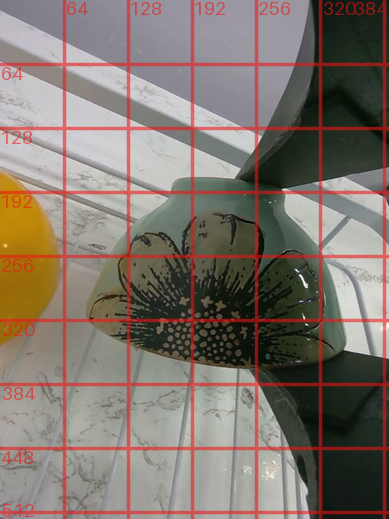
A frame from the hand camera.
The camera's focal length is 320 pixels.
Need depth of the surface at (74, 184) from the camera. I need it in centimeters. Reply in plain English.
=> Estimated at 26.1 cm.
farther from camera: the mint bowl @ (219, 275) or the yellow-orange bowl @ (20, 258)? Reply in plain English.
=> It would be the yellow-orange bowl.
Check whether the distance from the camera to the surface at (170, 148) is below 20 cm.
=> no
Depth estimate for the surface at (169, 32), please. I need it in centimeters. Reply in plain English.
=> 41.2 cm.
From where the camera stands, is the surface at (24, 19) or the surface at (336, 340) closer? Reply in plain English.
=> The surface at (336, 340), I think.
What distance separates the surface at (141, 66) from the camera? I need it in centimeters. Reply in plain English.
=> 44.5 cm from the camera.
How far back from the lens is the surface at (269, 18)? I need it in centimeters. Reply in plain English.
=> Maybe 38.8 cm.
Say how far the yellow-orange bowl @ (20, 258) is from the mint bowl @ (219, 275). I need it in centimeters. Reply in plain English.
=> Estimated: 9.5 cm.
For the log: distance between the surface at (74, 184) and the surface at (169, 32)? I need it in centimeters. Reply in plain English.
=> Roughly 28.8 cm in a straight line.
